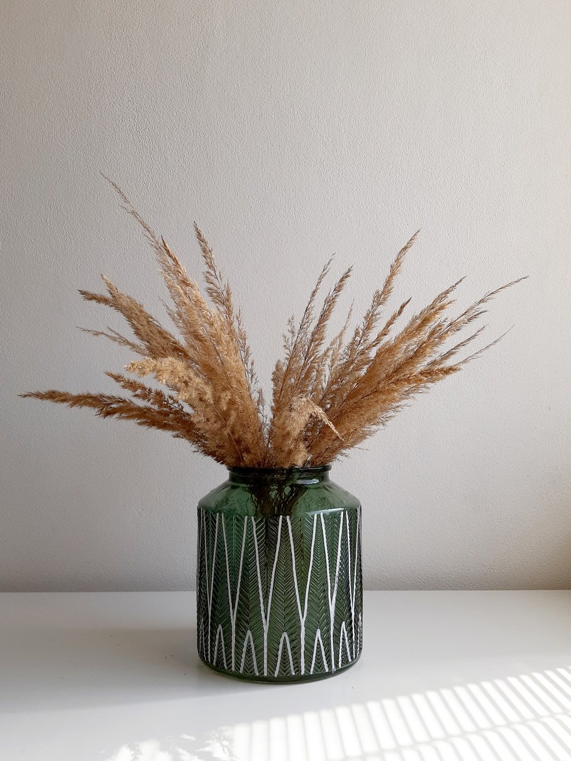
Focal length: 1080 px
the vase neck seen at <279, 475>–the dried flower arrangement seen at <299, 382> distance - 3.8 inches
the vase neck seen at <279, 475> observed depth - 42.8 inches
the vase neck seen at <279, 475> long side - 4.0 inches
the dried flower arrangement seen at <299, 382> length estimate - 18.8 inches
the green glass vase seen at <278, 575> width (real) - 6.5 inches
